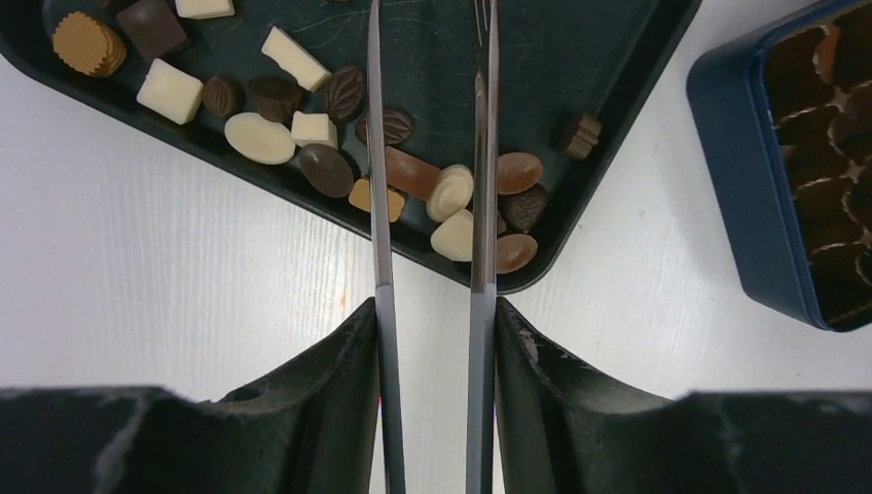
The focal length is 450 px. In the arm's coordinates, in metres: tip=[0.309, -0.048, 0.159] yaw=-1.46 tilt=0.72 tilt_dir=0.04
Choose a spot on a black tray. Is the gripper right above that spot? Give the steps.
Black tray: at (576, 62)
Where the gripper would land: (426, 244)
Offset right in the image ≈ 0.095 m
Offset up in the image ≈ 0.110 m
Image right, in the arm's axes = (cos(yaw), sin(yaw)) = (cos(-1.46), sin(-1.46)) = (0.111, -0.994)
Image up, in the arm's axes = (-sin(yaw), cos(yaw)) = (0.994, 0.111)
Move = offset right × image right + offset up × image up = 0.095 × (0.111, -0.994) + 0.110 × (0.994, 0.111) = (0.120, -0.082) m
Goal = tip + move = (0.309, -0.048) + (0.120, -0.082) = (0.429, -0.130) m
Length of the move = √(0.120² + (-0.082)²) = 0.145 m
Lined up (within 0.02 m)? 0.145 ≥ 0.02, so no
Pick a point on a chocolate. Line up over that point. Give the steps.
Chocolate: at (450, 193)
Where the gripper would land: (426, 244)
Offset right in the image ≈ 0.015 m
Offset up in the image ≈ 0.030 m
Image right, in the arm's axes = (cos(yaw), sin(yaw)) = (cos(-1.46), sin(-1.46)) = (0.111, -0.994)
Image up, in the arm's axes = (-sin(yaw), cos(yaw)) = (0.994, 0.111)
Move = offset right × image right + offset up × image up = 0.015 × (0.111, -0.994) + 0.030 × (0.994, 0.111) = (0.031, -0.012) m
Goal = tip + move = (0.309, -0.048) + (0.031, -0.012) = (0.340, -0.060) m
Length of the move = √(0.031² + (-0.012)²) = 0.033 m
Lined up to begin with (within 0.02 m)? 0.033 ≥ 0.02, so no
